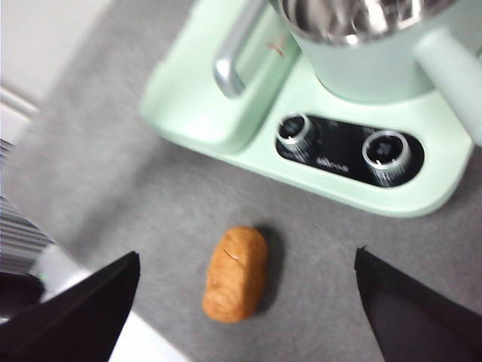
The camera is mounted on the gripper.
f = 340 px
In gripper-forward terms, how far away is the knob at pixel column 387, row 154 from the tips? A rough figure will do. The knob at pixel column 387, row 154 lies ahead of the gripper tips, along the gripper axis, by 14 centimeters.
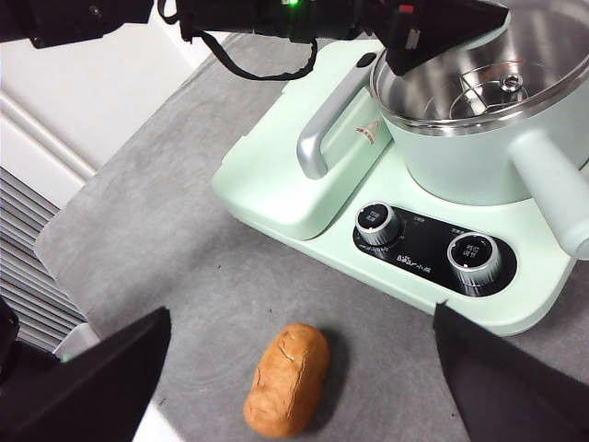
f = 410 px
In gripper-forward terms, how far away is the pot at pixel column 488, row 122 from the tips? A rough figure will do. The pot at pixel column 488, row 122 lies ahead of the gripper tips, along the gripper axis, by 16 centimeters.
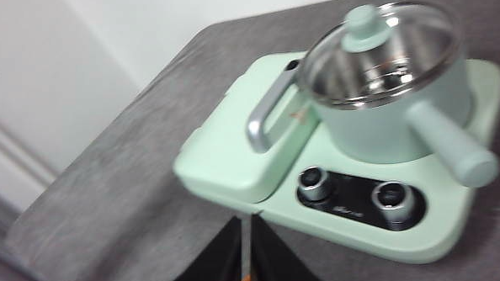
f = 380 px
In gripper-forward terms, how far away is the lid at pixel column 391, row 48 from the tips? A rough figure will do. The lid at pixel column 391, row 48 lies ahead of the gripper tips, along the gripper axis, by 26 centimeters.
